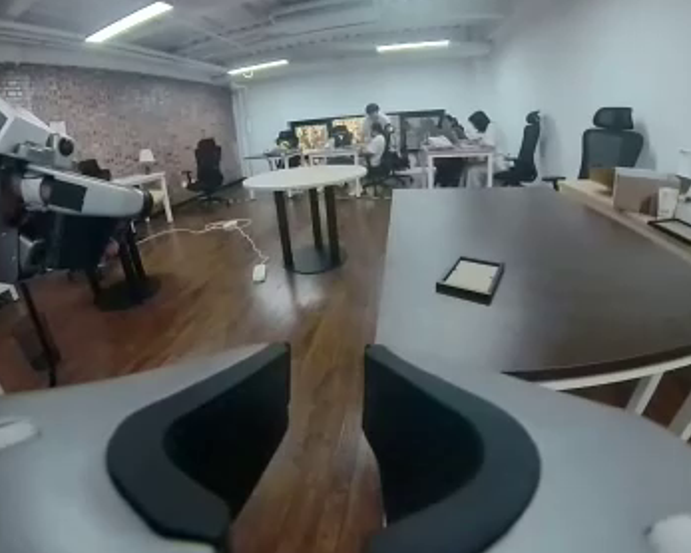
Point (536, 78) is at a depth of 252 cm.
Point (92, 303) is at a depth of 184 cm.
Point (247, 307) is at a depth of 187 cm.
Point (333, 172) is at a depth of 210 cm.
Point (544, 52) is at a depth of 222 cm.
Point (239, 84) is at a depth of 448 cm.
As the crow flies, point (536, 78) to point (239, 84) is 469 cm.
